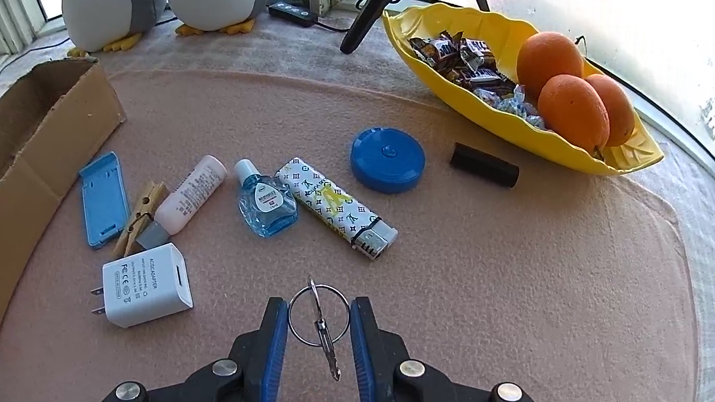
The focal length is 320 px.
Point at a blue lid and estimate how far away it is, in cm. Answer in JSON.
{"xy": [387, 161], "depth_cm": 20.0}
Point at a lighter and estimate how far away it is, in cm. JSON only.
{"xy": [343, 213], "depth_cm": 18.4}
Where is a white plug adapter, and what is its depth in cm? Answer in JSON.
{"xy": [146, 286], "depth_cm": 14.9}
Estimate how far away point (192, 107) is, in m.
0.249
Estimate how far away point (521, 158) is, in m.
0.221
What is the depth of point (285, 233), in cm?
18.9
